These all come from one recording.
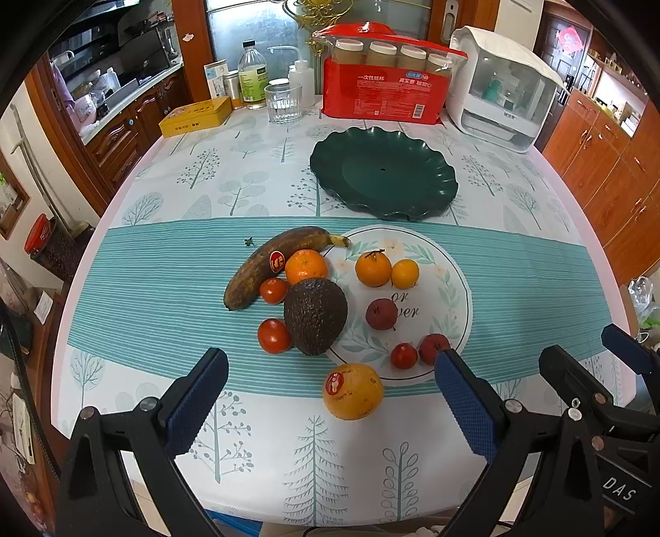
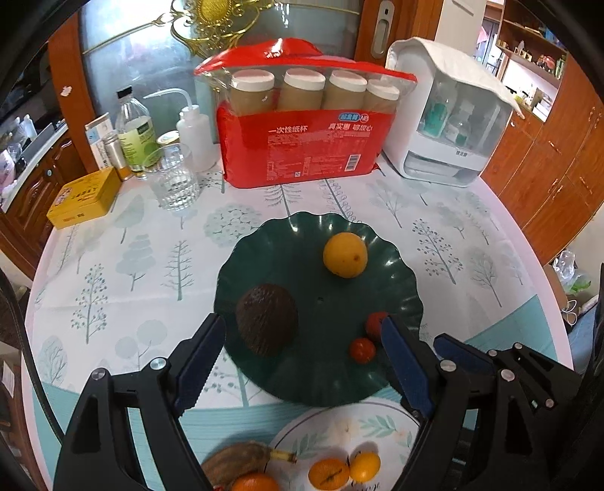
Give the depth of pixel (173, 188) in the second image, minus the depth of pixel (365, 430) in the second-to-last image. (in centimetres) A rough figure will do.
10 cm
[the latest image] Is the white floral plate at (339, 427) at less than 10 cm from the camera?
no
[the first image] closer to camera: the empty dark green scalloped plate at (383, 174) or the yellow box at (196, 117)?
the empty dark green scalloped plate
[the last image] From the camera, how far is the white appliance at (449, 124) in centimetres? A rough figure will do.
34 cm
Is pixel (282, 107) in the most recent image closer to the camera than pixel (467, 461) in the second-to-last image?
no
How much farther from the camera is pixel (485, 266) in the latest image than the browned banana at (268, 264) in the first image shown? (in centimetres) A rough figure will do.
6 cm
